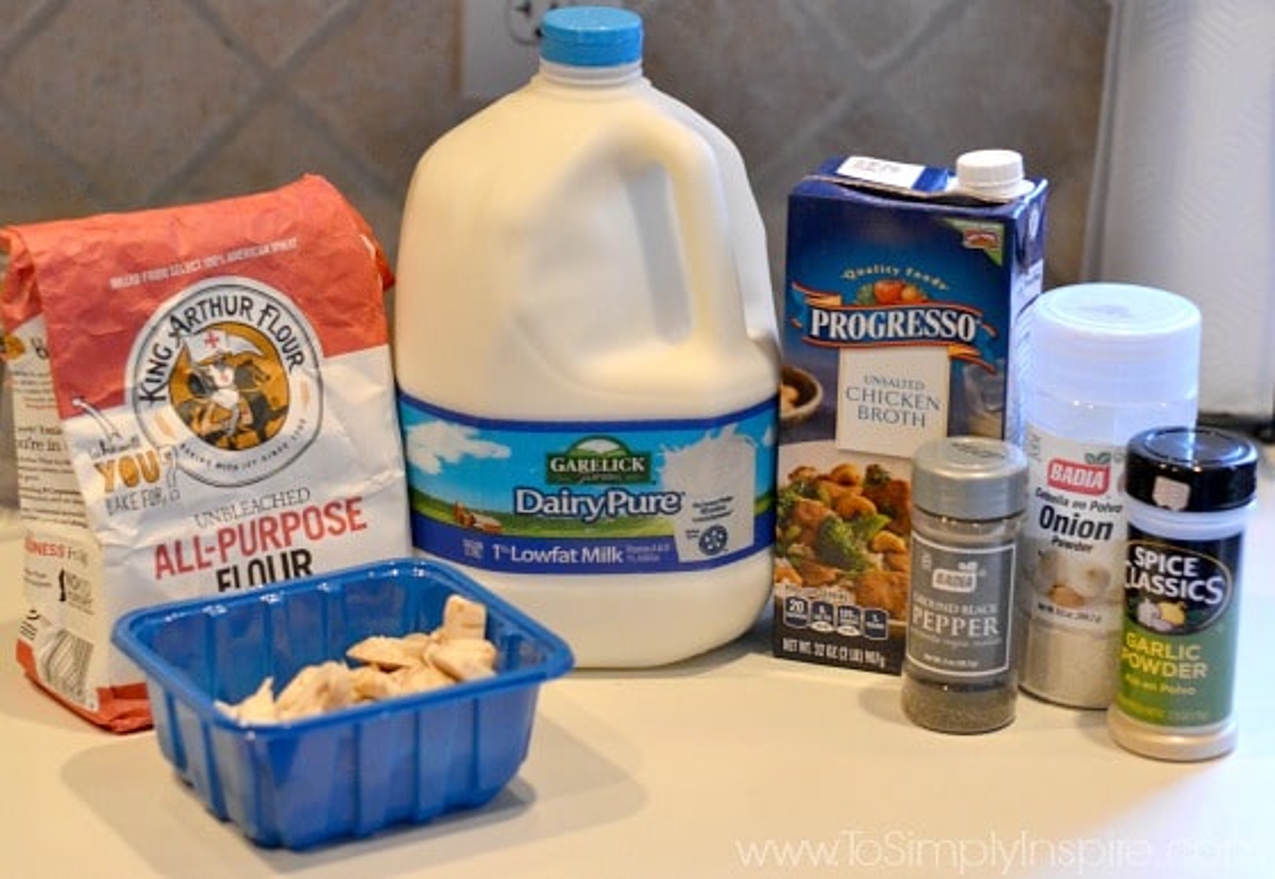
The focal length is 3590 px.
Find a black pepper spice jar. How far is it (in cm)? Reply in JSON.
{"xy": [964, 584], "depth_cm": 134.2}
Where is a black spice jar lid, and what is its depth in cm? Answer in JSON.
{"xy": [1191, 470], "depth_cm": 130.3}
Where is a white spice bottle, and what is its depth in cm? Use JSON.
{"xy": [1082, 470], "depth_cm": 135.2}
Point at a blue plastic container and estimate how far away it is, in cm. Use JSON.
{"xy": [351, 741], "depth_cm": 126.6}
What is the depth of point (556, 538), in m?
1.38
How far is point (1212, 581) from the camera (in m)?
1.32
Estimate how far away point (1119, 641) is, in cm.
136.5
